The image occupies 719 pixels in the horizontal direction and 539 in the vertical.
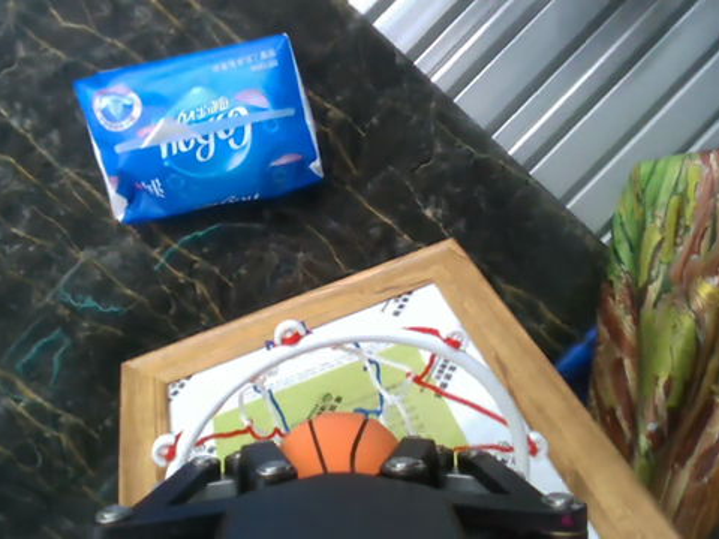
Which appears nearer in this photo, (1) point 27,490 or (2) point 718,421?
(2) point 718,421

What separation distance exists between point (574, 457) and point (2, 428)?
0.392 m

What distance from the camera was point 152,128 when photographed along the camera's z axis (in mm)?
422

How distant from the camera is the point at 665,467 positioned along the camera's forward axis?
48.5 centimetres

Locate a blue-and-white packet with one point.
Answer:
[199,123]

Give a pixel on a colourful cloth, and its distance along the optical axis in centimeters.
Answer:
[713, 313], 44.8 centimeters

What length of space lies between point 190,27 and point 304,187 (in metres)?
0.135

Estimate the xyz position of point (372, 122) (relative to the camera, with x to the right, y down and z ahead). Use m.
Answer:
(0.009, -0.107, 0.491)

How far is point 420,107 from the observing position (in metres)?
0.495

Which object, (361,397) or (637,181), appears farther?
(637,181)

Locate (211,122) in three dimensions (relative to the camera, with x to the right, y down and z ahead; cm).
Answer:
(-9.3, -9.3, 42.6)

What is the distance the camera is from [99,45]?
461mm

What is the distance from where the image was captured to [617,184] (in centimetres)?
52.5

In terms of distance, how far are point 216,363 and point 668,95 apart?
0.394 metres

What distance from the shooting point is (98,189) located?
0.473 metres

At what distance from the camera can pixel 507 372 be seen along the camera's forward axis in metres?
0.397

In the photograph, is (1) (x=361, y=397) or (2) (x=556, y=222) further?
(2) (x=556, y=222)

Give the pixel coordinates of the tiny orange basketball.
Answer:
(339, 446)

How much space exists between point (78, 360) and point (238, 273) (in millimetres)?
130

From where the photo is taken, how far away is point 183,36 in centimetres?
46.7
